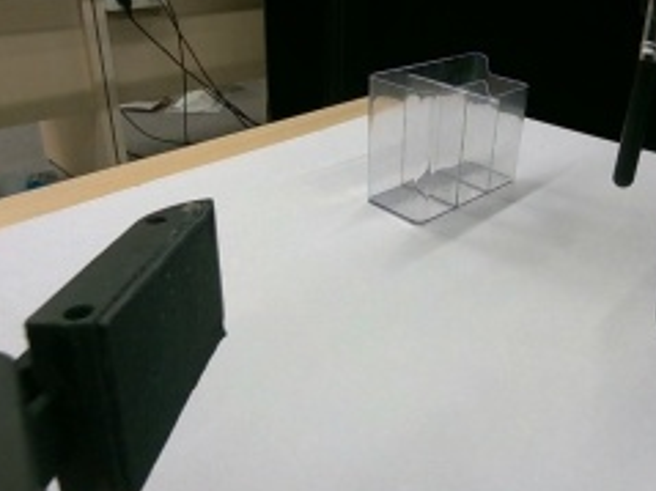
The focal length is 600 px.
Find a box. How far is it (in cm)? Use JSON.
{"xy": [446, 111], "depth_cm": 41.9}
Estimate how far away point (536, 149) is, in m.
0.599
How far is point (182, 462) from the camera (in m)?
0.245
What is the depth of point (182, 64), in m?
1.730
